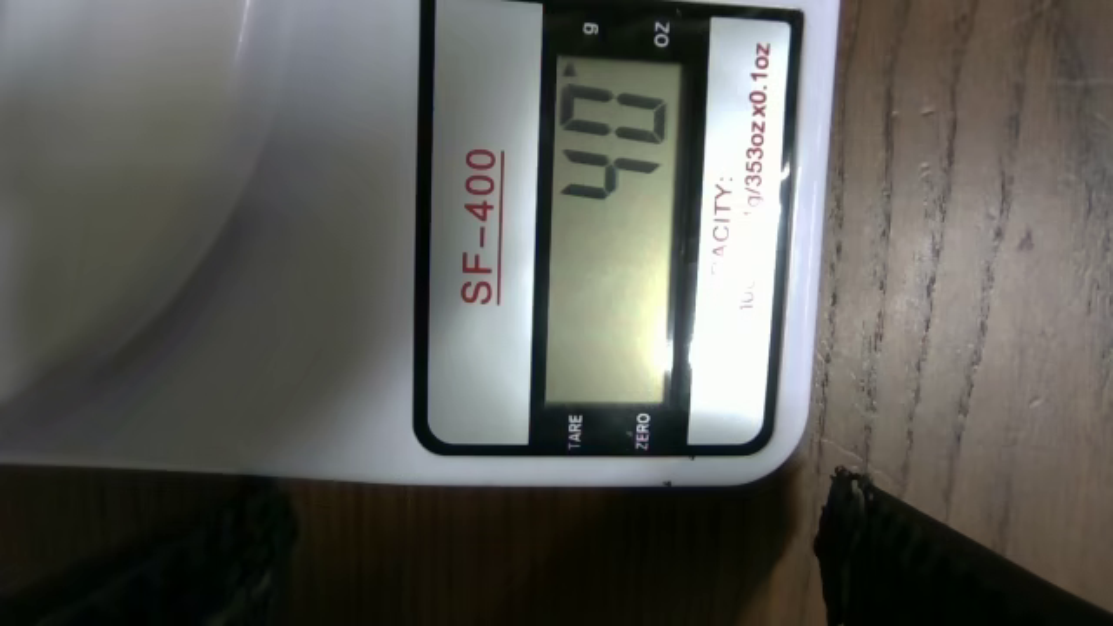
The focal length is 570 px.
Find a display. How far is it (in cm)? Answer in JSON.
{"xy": [609, 350], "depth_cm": 8.8}
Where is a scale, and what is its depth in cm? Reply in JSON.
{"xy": [550, 336], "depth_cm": 8.8}
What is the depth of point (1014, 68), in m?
0.097
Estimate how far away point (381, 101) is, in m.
0.084
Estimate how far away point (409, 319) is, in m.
0.087
